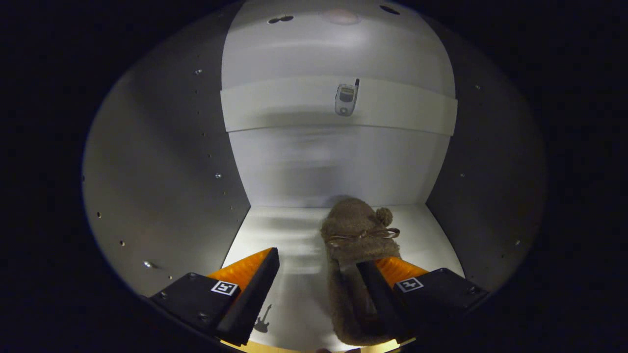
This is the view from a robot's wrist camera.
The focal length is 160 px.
Q: How much farther into the scene does the back wall at x=334, y=166 lie than the flip phone at x=346, y=97?
A: roughly 6.0 centimetres
Q: Depth comparison between the spot at pixel x=262, y=249 and the spot at pixel x=307, y=296: which is farther?
A: the spot at pixel x=262, y=249
Q: What's nearer the camera in this picture, the spot at pixel x=237, y=231 or the spot at pixel x=322, y=207?
A: the spot at pixel x=237, y=231
Q: What's the distance to the spot at pixel x=242, y=118 from the camera position?
A: roughly 18.7 centimetres
Q: At what distance from the camera does the spot at pixel x=325, y=136 appear?
A: roughly 20.2 centimetres
Q: The spot at pixel x=266, y=278 is how far from the camera?
A: roughly 9.7 centimetres
